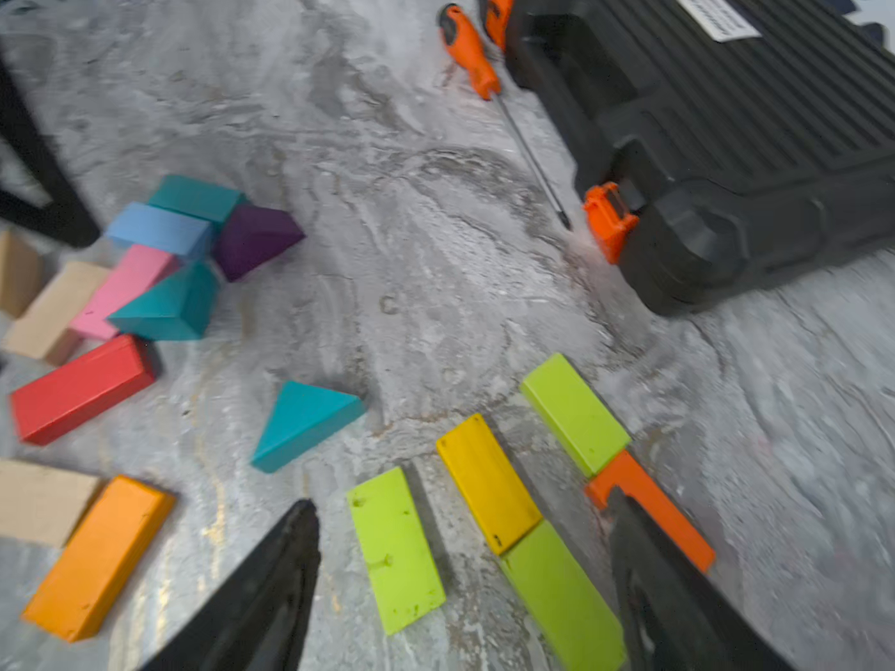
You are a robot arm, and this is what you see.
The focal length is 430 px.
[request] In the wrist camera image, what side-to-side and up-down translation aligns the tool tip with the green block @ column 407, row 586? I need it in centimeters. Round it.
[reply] 3 cm left / 12 cm down.
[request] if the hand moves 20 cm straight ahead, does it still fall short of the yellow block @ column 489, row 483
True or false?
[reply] False.
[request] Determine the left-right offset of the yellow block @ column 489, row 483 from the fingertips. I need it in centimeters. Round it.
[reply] 1 cm right.
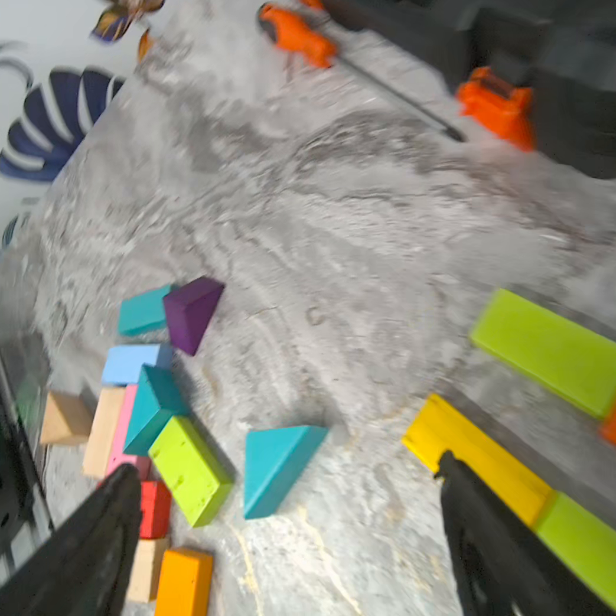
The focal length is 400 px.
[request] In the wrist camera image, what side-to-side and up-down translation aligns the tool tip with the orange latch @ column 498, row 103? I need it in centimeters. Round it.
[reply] 11 cm right / 6 cm up.
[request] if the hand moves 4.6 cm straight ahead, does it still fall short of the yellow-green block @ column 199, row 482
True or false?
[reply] True.
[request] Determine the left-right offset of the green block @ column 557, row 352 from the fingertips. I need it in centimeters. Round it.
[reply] 12 cm right.
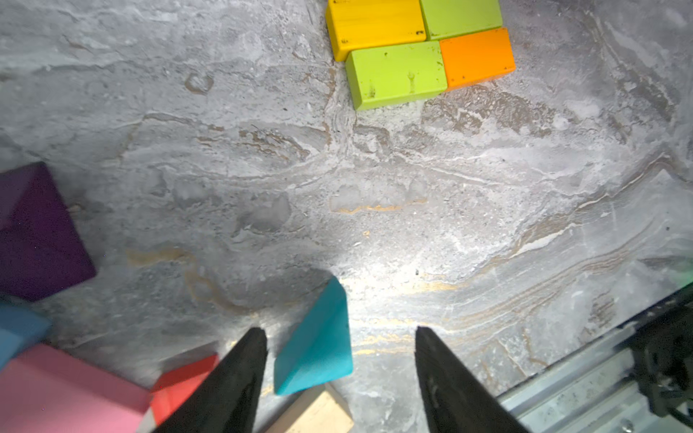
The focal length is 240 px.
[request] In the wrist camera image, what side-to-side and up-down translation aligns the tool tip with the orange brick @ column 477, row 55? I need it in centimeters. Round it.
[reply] 9 cm right / 10 cm up.
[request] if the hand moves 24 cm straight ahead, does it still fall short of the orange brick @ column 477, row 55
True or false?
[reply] False.
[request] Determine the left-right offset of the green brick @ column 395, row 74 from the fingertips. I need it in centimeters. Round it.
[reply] 3 cm right.
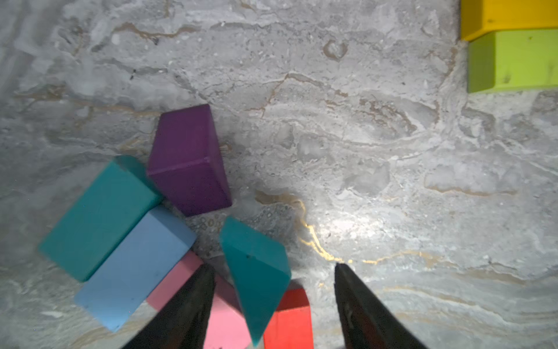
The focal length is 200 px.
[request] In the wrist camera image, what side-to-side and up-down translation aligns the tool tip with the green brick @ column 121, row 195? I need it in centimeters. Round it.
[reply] 8 cm left / 3 cm up.
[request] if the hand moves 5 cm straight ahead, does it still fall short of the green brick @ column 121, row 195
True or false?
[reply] False.
